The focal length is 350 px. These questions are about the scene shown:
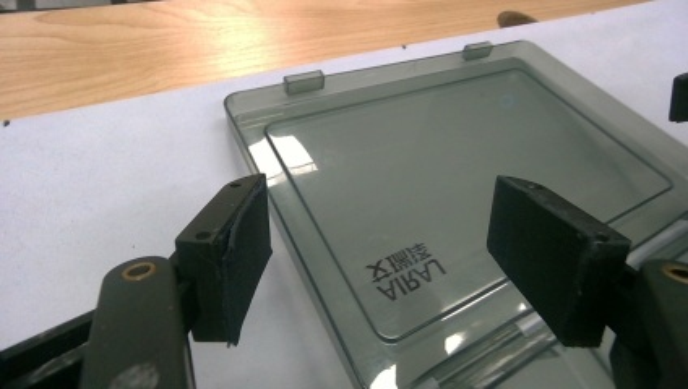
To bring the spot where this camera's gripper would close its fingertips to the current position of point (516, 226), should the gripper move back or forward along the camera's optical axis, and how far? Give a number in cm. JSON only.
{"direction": "back", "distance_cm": 3.5}

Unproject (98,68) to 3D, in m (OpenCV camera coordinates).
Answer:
(-0.136, -0.070, 0.193)

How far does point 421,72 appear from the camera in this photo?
0.212 m

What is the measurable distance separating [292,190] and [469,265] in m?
0.083

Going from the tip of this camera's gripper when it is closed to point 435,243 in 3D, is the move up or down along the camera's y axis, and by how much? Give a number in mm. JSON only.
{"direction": "down", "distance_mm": 19}

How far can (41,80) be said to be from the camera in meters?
0.182

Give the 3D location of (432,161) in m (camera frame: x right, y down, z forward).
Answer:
(0.044, -0.017, 0.178)

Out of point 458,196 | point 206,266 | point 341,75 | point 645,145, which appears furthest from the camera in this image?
point 645,145

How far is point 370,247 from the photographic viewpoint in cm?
14.7

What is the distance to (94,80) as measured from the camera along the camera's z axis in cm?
18.8

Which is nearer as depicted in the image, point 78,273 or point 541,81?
point 78,273

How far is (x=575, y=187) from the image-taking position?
0.188m

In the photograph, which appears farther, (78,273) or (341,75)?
(341,75)

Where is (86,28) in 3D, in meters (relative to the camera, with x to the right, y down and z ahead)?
(-0.152, -0.098, 0.206)

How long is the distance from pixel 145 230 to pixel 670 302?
147mm

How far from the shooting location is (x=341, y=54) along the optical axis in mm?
240

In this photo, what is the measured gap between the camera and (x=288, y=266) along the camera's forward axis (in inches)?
5.36

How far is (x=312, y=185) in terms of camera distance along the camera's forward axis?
0.157 metres

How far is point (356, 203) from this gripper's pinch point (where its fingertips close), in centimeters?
4.5

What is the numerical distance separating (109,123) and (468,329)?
0.172 m

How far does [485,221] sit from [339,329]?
0.086m

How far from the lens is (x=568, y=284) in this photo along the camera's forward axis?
61mm

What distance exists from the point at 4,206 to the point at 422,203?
0.163 metres

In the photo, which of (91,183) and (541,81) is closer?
(91,183)

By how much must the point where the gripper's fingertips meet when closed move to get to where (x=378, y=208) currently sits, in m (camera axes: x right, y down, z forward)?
(0.006, 0.004, 0.046)

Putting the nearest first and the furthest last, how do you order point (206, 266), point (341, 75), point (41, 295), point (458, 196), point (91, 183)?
point (206, 266) → point (41, 295) → point (91, 183) → point (458, 196) → point (341, 75)
